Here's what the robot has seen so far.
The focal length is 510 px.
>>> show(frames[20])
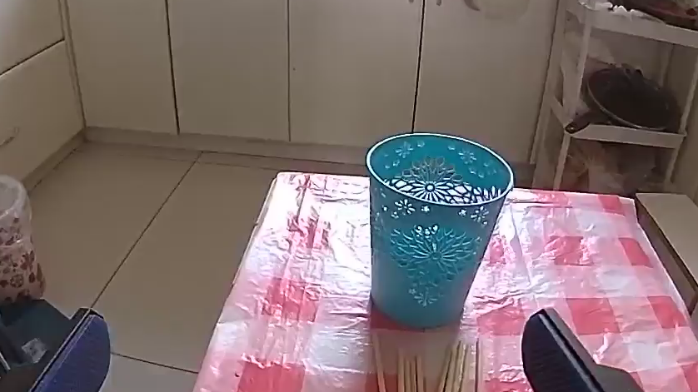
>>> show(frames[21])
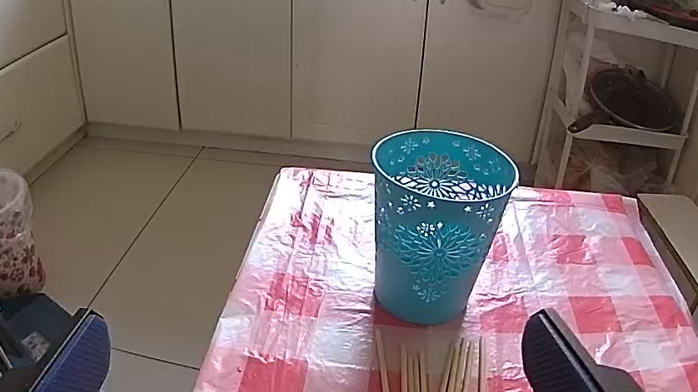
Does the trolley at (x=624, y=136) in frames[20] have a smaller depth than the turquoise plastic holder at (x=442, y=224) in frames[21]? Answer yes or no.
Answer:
No.
